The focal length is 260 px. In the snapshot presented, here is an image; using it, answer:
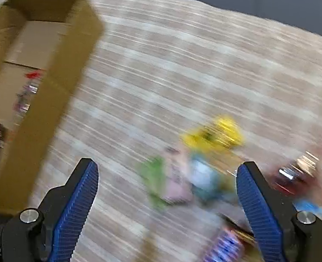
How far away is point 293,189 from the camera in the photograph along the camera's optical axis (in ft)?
0.555

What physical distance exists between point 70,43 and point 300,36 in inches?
9.46

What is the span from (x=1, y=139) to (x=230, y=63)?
27.7 cm

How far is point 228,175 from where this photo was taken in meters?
0.203

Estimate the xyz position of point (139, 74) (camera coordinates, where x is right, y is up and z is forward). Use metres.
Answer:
(-0.022, 0.059, 0.268)

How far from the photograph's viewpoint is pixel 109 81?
0.276 m

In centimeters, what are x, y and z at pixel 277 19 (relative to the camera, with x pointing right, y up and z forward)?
(36.7, 33.9, 70.1)

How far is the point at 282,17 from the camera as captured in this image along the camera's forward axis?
2.254ft

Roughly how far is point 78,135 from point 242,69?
179mm

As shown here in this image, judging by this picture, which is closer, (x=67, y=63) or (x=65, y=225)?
(x=65, y=225)

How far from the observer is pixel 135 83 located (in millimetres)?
266

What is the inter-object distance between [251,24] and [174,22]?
8.6 centimetres

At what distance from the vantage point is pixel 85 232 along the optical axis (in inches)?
9.01

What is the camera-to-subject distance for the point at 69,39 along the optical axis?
0.243m

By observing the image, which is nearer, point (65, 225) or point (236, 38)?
point (65, 225)

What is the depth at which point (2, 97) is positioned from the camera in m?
0.312

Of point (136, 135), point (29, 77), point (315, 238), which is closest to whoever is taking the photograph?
point (315, 238)

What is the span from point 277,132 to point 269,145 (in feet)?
0.047

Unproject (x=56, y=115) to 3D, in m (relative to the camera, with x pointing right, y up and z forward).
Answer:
(-0.112, 0.014, 0.263)

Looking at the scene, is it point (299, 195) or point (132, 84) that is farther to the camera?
point (132, 84)

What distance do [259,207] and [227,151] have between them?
12.3 cm

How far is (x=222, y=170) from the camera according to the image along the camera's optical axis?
0.667 ft

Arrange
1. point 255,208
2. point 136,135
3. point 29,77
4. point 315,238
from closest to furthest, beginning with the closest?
1. point 315,238
2. point 255,208
3. point 136,135
4. point 29,77
